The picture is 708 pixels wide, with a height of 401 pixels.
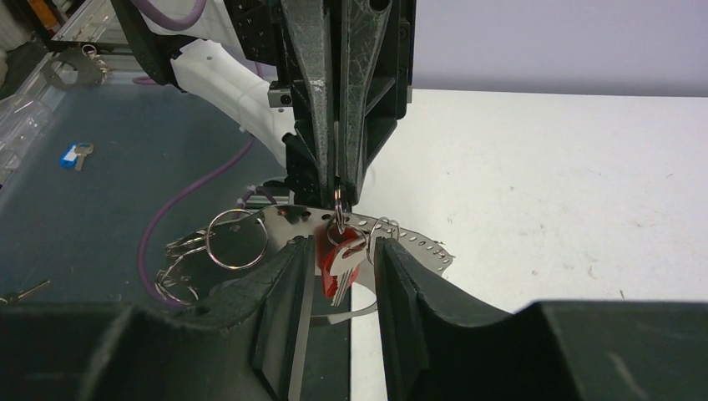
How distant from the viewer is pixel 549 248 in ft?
1.616

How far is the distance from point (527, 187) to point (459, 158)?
110 mm

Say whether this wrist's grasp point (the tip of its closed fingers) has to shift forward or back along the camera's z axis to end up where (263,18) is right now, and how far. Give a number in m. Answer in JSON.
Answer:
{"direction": "forward", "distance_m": 0.122}

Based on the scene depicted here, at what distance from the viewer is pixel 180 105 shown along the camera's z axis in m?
0.626

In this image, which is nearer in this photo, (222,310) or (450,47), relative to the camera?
(222,310)

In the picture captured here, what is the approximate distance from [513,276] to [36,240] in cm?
63.0

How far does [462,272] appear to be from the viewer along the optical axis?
46.8 cm

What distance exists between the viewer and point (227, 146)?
57.6 centimetres

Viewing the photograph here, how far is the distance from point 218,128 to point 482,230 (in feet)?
1.457

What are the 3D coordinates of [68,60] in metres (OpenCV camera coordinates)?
(-0.541, -0.266, 0.685)

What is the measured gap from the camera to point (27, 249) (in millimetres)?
467

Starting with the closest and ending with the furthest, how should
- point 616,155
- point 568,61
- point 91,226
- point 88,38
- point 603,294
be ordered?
point 603,294 → point 91,226 → point 616,155 → point 568,61 → point 88,38

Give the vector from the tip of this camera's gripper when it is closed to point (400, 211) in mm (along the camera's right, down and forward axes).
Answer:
(73, -1, 369)

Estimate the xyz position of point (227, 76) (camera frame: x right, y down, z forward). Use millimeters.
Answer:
(-145, -145, 424)

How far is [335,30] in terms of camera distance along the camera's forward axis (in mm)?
155

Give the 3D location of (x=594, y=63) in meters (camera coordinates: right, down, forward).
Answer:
(0.442, -0.248, 0.651)

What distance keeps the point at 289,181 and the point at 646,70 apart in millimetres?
697

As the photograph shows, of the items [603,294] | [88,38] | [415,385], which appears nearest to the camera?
[415,385]

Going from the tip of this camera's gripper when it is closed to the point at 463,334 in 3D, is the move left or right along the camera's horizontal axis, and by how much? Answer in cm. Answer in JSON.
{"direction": "right", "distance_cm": 1.6}

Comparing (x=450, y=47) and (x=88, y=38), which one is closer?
(x=450, y=47)

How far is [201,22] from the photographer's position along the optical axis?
35.2 cm

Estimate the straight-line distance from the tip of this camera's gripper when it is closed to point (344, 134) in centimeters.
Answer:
4.5

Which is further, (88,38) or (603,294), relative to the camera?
(88,38)

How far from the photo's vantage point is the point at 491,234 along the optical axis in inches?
19.78

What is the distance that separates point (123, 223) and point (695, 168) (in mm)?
884

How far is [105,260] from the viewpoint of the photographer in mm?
461

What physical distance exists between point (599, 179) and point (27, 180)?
87.0 cm
